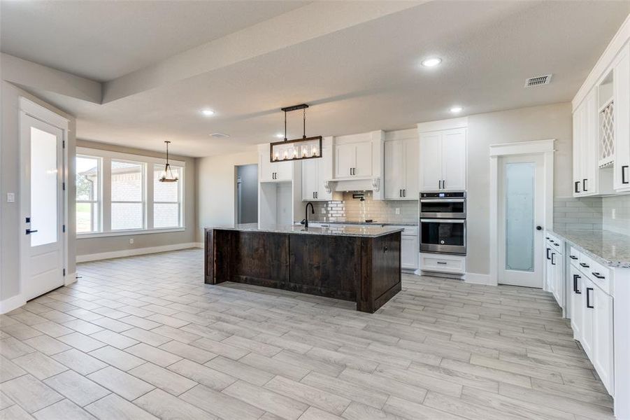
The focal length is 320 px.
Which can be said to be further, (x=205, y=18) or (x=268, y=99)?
(x=268, y=99)

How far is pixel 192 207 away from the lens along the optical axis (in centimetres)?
970

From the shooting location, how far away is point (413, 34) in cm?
279

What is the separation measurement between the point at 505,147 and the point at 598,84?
163 cm

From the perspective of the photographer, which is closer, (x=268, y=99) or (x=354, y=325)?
(x=354, y=325)

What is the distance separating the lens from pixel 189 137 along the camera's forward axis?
6.95 m

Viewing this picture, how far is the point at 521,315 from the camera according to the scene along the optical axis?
3.69 meters

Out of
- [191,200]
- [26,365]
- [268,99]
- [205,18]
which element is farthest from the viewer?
[191,200]

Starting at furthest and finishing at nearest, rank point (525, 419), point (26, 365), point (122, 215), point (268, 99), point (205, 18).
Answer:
point (122, 215) → point (268, 99) → point (205, 18) → point (26, 365) → point (525, 419)

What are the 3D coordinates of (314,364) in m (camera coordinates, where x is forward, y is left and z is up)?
(2.54, 0.01, -1.22)

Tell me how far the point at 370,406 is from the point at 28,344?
306 centimetres

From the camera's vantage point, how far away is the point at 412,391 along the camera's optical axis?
2.17 m

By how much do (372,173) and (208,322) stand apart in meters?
4.19

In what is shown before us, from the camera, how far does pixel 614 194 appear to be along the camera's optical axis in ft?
12.2

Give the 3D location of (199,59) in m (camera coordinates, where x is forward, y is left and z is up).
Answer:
(3.59, 1.29, 1.67)

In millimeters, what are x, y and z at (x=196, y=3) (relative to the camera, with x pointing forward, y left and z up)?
(2787, 1022, 1787)

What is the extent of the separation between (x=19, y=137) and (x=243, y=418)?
4387 mm

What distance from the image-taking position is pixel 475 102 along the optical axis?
461 centimetres

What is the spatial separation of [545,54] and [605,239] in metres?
1.92

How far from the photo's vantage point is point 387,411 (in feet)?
6.42

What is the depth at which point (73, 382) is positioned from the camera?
2.27 meters

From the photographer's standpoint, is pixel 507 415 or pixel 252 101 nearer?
pixel 507 415

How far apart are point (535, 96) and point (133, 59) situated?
517cm
